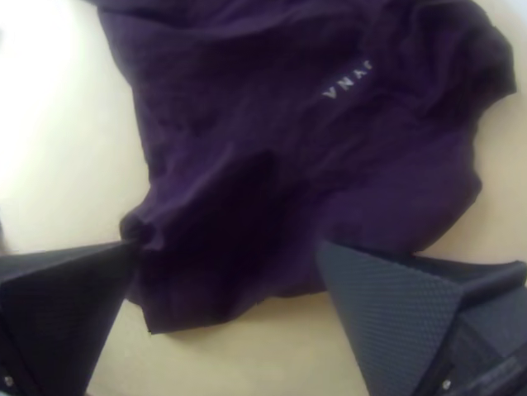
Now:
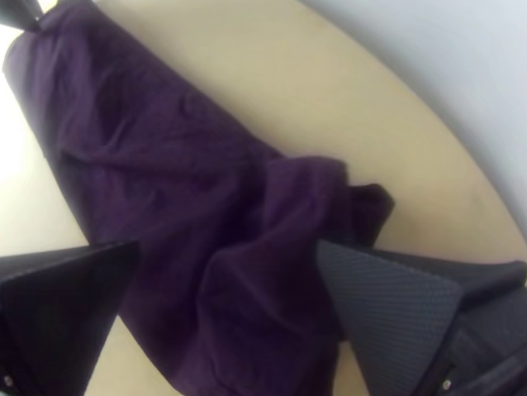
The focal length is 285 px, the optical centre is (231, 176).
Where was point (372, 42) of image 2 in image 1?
out of view
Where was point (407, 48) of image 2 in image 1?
out of view
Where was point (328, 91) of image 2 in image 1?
out of view
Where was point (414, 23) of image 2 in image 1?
out of view
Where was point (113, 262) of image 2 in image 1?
on the gripper
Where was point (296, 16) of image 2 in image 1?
out of view
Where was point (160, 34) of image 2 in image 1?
out of view
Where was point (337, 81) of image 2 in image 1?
out of view
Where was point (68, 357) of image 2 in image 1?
on the gripper
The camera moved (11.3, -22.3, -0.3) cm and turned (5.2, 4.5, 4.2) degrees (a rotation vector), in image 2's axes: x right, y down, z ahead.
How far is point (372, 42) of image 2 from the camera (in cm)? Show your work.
In image 1: out of view, so can't triangulate
Depth ≈ 38.4 cm
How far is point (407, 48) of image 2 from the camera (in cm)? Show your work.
In image 1: out of view, so can't triangulate
Depth ≈ 33.7 cm
